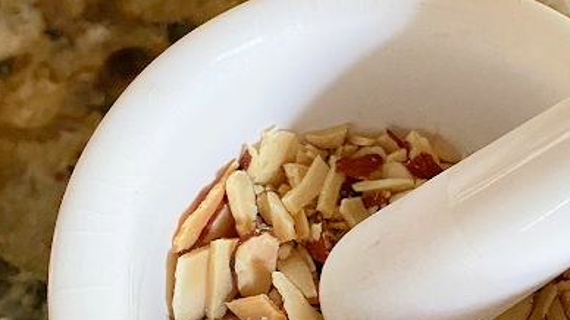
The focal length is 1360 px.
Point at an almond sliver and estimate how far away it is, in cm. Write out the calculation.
Pixel: (200, 215)
Edge pixels: (175, 251), (235, 162)
Apparent size = sqrt((235 - 175)**2 + (251 - 162)**2) = 107 px
Real size ~ 1.8 cm
Distance from the camera = focal length * real size / apparent size = 1360 * 1.8 / 107 = 22.9 cm
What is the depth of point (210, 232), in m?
0.224
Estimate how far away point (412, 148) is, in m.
0.236
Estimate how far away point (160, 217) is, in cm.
21.3
